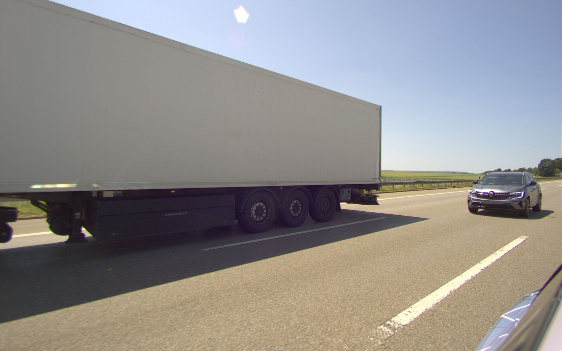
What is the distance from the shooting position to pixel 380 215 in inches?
405

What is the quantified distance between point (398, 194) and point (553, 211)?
9134 millimetres

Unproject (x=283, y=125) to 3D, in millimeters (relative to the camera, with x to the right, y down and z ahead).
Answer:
(176, -1195, 7734)

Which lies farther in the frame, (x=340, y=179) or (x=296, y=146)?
(x=340, y=179)

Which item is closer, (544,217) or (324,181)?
(324,181)

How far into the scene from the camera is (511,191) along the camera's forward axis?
34.1ft

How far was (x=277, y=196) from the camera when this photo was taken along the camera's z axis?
7.63 metres

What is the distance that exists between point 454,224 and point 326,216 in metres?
3.65

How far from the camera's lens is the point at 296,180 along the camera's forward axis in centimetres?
798

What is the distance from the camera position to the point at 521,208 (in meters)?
10.2

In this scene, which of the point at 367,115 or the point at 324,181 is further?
the point at 367,115

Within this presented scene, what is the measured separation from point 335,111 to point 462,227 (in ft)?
15.7

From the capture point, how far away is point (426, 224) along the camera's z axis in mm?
8401

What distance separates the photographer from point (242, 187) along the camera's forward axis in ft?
24.6

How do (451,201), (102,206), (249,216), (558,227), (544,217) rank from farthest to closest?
(451,201)
(544,217)
(558,227)
(249,216)
(102,206)

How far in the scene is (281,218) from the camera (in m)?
9.42

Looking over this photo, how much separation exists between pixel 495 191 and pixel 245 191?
30.9 ft

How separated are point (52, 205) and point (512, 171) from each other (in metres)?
15.4

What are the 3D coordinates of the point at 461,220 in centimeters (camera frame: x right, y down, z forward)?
(585, 148, 922)

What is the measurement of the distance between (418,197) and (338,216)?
36.7 feet

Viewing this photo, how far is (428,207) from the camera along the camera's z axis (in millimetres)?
12765

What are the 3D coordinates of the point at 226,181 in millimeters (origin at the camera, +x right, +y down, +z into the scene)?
(-1146, 208, 6510)

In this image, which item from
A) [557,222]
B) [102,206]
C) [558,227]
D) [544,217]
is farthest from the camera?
[544,217]
